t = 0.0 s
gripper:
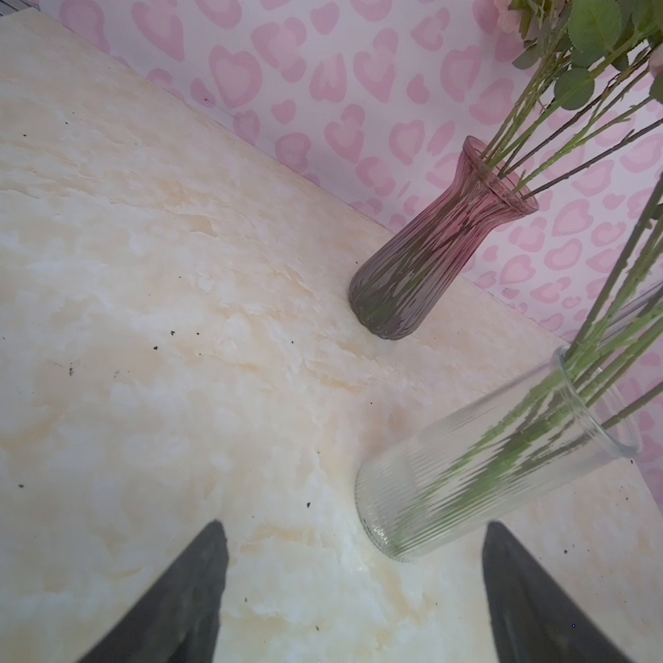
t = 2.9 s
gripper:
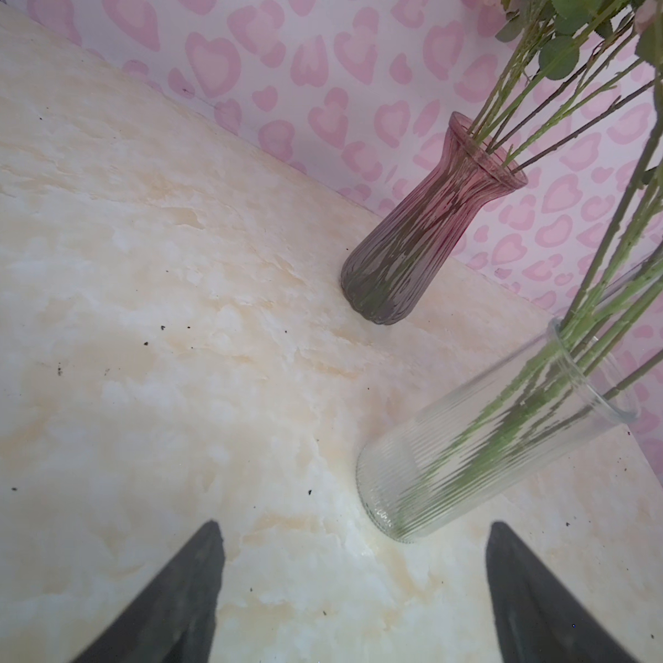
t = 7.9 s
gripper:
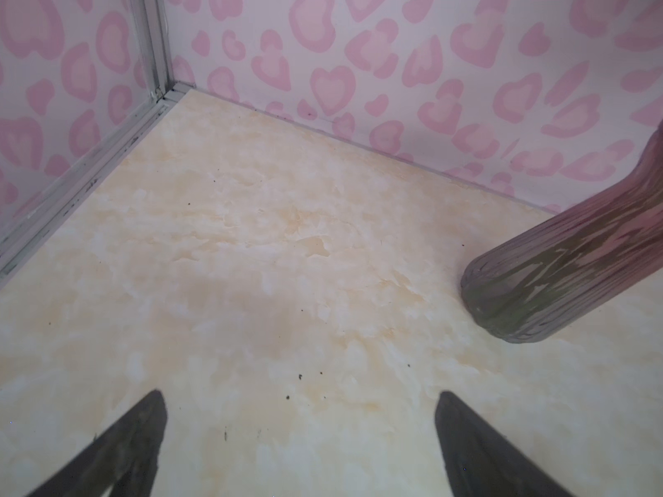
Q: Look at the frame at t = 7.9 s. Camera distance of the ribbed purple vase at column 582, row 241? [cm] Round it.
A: It's 23 cm away.
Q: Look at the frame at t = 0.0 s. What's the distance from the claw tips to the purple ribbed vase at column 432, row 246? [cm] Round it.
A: That's about 34 cm.
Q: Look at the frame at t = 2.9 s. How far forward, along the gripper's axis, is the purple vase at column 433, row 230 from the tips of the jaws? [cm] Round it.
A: Around 33 cm to go.
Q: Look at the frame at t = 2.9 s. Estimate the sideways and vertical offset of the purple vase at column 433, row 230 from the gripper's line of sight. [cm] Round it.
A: That's 9 cm to the right and 0 cm up.
